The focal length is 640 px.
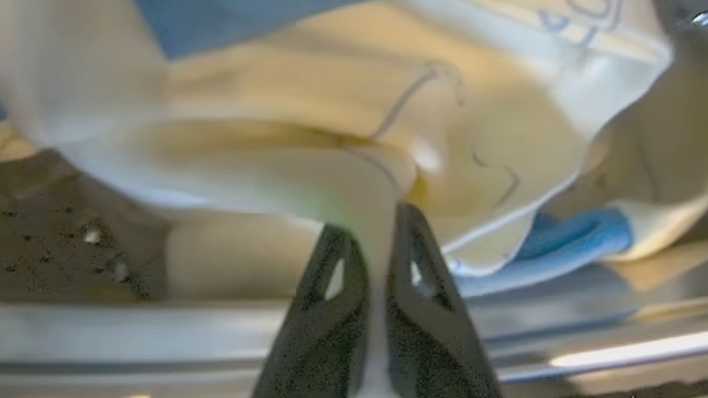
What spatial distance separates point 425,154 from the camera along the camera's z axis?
10.2 centimetres

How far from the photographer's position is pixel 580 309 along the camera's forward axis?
0.461 ft

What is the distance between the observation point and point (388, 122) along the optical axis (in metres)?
0.096

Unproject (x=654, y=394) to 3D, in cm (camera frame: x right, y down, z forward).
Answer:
(6.0, 3.9, 12.9)

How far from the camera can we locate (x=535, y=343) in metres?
0.136

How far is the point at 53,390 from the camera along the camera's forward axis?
11.8cm

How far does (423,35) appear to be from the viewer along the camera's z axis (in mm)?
93

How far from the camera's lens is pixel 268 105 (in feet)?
0.309

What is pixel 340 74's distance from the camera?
0.094m

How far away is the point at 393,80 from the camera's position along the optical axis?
0.095m
